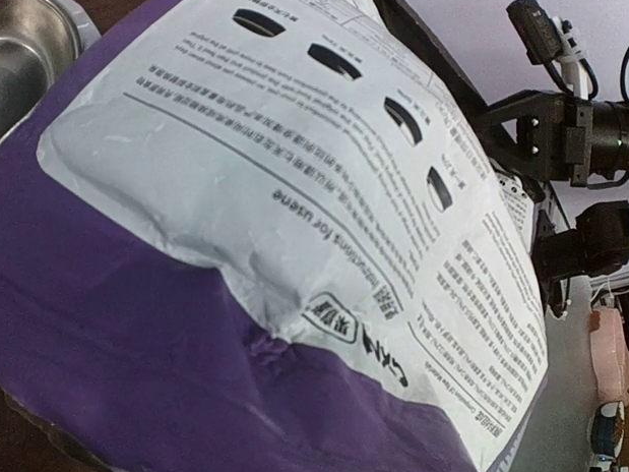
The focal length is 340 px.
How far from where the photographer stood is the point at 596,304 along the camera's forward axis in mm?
550

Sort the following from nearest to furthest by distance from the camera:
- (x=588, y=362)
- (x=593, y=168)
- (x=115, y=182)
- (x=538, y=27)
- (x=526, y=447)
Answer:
(x=115, y=182)
(x=538, y=27)
(x=593, y=168)
(x=526, y=447)
(x=588, y=362)

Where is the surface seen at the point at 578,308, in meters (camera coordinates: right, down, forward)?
(0.488, 0.130, 0.492)

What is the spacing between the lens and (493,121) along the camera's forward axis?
0.722ft

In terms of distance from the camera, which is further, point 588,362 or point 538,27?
point 588,362

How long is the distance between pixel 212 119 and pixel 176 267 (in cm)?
3.9

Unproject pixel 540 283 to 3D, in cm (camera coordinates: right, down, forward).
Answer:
(31.1, 6.3, 39.8)

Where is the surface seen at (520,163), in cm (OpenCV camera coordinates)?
(15.6, -5.6, 22.4)

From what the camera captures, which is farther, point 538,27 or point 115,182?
point 538,27

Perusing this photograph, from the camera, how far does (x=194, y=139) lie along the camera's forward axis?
3.18 inches

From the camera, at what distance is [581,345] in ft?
1.536

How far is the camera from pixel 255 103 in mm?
88

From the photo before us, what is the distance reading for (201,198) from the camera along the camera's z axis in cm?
7.8

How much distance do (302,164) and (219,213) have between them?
2.4 centimetres

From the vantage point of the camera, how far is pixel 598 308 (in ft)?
1.772

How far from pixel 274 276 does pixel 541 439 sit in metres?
0.467

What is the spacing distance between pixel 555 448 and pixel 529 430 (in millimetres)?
110

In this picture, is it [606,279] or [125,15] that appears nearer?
[125,15]

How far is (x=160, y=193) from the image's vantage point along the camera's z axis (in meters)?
0.075

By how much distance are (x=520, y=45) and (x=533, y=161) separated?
39.0cm

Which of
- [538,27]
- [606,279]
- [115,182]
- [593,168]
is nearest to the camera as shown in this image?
[115,182]

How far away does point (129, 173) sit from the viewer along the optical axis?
0.074 metres

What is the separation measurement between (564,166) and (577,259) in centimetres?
23.8
